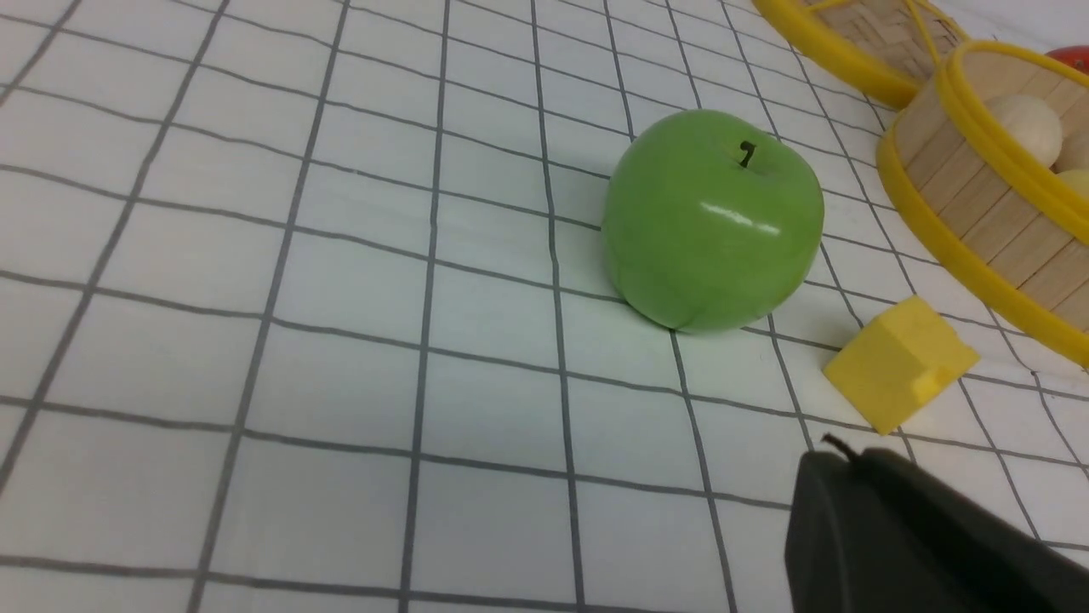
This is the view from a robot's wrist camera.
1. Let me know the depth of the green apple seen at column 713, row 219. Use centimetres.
About 24.0 centimetres
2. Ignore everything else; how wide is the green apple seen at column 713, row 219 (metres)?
About 0.073 metres
